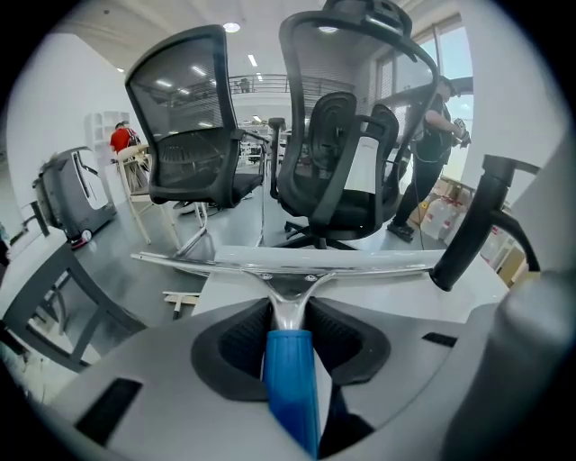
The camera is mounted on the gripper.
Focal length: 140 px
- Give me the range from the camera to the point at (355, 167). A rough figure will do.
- It's roughly 33 centimeters from the lens.
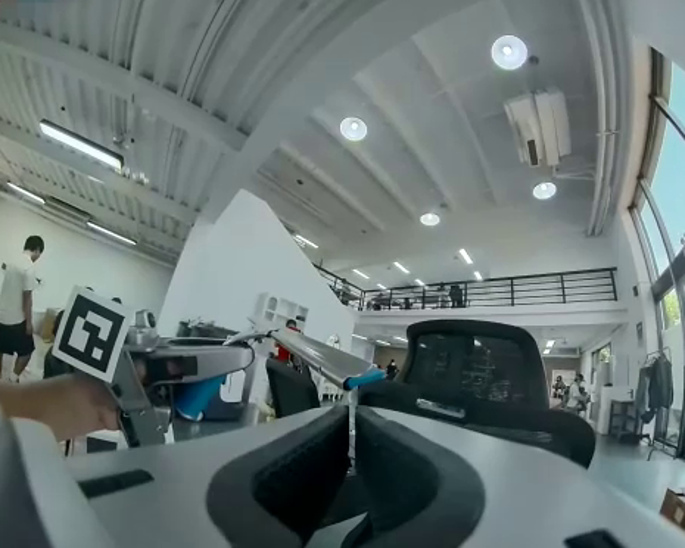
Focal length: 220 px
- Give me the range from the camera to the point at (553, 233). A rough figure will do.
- It's roughly 404 centimeters from the lens.
